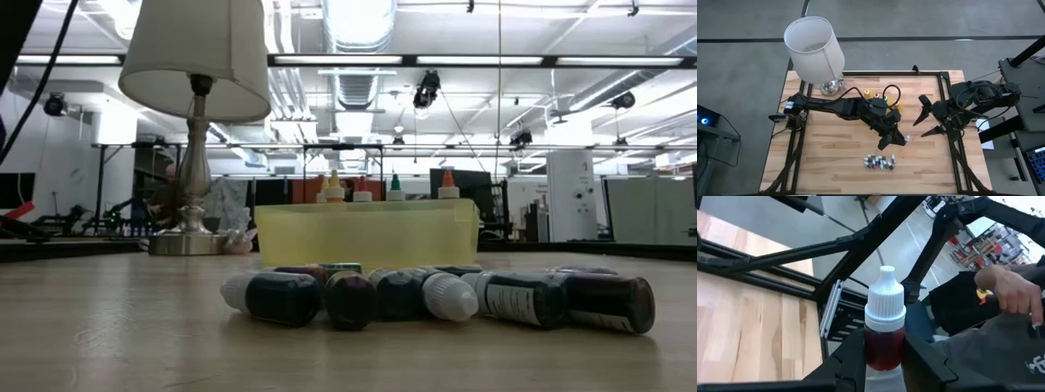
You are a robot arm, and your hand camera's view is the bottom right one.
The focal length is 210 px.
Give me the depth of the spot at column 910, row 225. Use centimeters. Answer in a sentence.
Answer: Seen from the camera, the spot at column 910, row 225 lies at a depth of 521.7 cm.
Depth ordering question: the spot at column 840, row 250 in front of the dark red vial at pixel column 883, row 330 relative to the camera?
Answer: no
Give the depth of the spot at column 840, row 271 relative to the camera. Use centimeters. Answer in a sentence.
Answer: The distance from the camera to the spot at column 840, row 271 comes out to 52.2 cm.
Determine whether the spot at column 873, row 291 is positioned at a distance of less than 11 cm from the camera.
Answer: yes
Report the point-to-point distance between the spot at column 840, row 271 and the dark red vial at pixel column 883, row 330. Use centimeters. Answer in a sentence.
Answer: The Euclidean distance from the spot at column 840, row 271 to the dark red vial at pixel column 883, row 330 measures 44.7 cm.
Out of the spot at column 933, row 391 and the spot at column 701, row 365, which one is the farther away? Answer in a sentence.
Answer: Of the spot at column 933, row 391 and the spot at column 701, row 365, the more distant from the viewpoint is the spot at column 701, row 365.
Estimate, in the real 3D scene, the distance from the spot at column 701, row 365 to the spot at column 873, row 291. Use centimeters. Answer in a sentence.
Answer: The distance from the spot at column 701, row 365 to the spot at column 873, row 291 is 39.0 cm.
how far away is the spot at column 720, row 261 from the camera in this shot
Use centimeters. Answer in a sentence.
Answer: The distance between the lens and the spot at column 720, row 261 is 43.4 cm.
